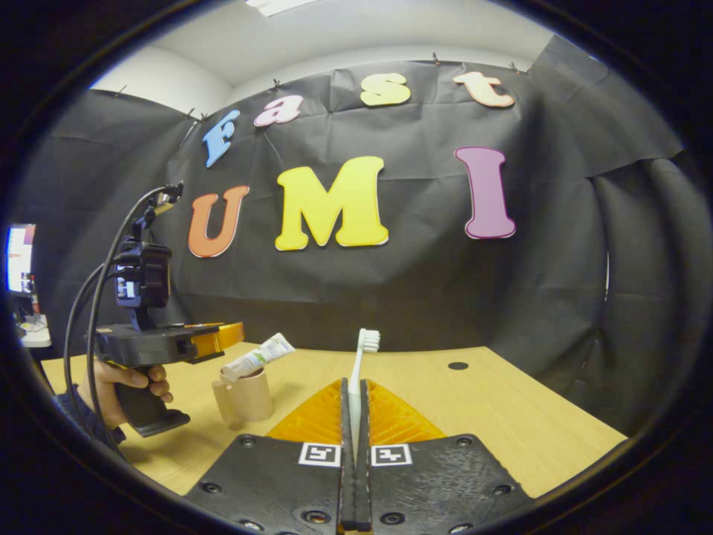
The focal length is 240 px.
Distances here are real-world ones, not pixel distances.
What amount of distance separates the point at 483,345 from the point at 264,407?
0.637 m

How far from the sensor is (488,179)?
56.0cm

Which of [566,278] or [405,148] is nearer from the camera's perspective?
[566,278]

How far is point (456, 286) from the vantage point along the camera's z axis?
0.618m

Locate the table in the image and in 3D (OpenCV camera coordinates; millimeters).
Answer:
[498, 416], at (233, 275, 267)

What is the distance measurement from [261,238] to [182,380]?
550 mm

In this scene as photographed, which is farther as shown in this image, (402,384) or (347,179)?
(347,179)

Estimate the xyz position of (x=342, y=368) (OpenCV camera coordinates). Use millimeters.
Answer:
(-35, 281, 543)

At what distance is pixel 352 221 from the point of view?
679 mm

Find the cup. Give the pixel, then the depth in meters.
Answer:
[247, 395], 0.269 meters

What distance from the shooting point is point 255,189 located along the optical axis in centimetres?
78.5

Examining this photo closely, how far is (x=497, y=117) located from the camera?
560 millimetres

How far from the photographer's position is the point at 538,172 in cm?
52.4

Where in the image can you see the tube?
(259, 357)

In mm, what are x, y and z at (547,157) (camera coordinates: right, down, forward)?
(606, -411, 503)

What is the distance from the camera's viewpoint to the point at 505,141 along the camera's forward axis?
552 mm

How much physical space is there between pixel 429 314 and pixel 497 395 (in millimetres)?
337

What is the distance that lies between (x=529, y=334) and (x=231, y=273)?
0.989 m

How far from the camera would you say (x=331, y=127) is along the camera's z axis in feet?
2.443

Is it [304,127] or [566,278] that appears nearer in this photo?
[566,278]

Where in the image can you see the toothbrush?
(357, 371)
